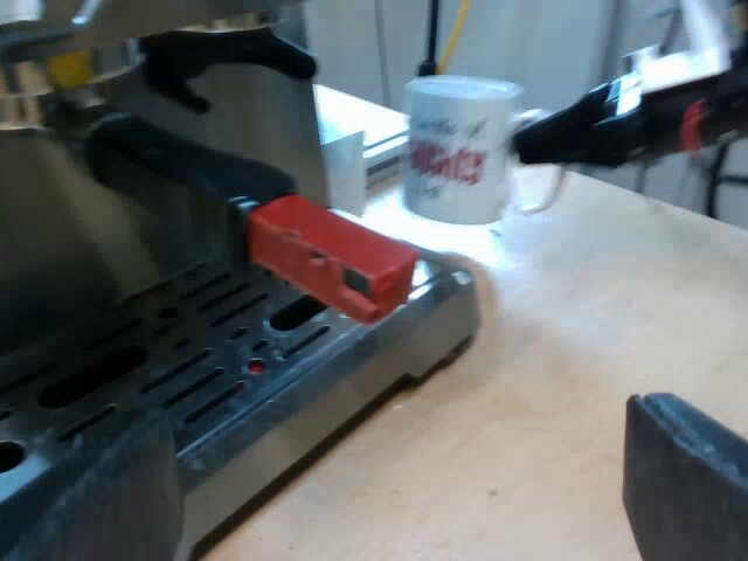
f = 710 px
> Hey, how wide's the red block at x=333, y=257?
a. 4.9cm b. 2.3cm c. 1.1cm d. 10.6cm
b. 2.3cm
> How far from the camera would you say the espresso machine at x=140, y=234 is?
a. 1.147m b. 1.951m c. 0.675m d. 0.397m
d. 0.397m
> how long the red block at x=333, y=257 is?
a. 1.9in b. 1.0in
a. 1.9in
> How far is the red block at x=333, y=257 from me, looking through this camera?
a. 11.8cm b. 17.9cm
b. 17.9cm
